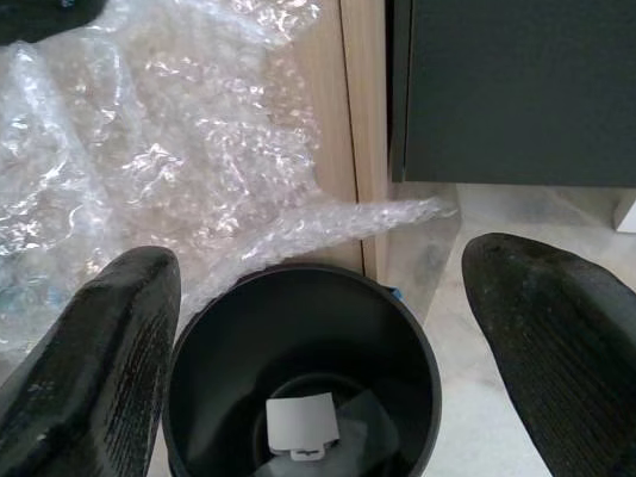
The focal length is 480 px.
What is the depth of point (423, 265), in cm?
83.5
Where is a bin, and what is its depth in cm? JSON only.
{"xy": [422, 372], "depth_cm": 48.6}
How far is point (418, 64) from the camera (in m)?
0.536
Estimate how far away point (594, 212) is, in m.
0.821
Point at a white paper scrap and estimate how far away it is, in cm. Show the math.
Pixel: (301, 425)
Opposite edges: (266, 432), (338, 424)
Size in the image = sqrt((338 - 266)^2 + (432 - 424)^2) = 72 px
True size: about 10.2 cm
Distance from the camera = focal length * true size / size in the image = 480 * 10.2 / 72 = 68.0 cm
